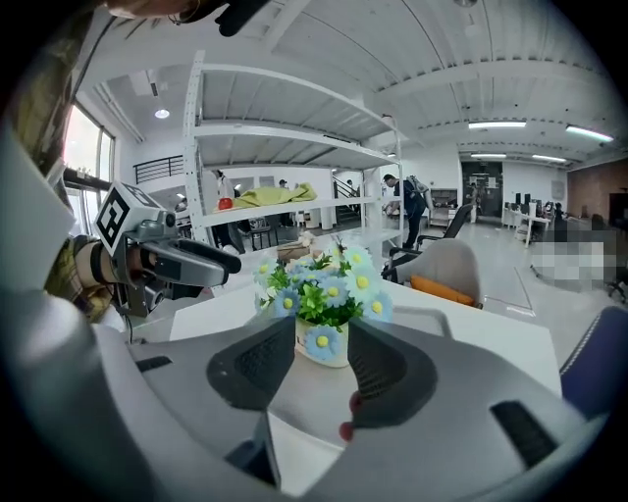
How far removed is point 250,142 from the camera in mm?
760

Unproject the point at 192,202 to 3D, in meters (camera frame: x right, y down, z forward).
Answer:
(-0.552, -0.200, 0.534)

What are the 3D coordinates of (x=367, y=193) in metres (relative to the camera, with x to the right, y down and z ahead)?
(0.756, -0.802, 2.080)

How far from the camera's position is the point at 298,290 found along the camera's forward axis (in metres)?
0.16

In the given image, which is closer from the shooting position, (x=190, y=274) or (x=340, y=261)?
(x=190, y=274)

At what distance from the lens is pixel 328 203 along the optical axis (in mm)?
981

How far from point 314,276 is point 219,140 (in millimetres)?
925

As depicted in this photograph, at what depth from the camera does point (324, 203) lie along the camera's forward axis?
96.3 cm

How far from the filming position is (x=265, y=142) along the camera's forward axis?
0.80 m

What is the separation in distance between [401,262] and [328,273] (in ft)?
3.61

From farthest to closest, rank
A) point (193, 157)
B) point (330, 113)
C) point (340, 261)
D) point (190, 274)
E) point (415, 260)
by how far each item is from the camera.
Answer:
point (330, 113) > point (415, 260) > point (193, 157) > point (340, 261) > point (190, 274)

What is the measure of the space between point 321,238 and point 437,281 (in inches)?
45.21

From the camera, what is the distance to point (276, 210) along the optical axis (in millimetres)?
775

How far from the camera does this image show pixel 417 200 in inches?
90.05

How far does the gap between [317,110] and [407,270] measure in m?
1.50

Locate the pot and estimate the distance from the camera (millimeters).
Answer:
(339, 359), 193 millimeters

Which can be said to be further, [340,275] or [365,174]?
[365,174]

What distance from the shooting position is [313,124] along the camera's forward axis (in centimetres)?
131.9
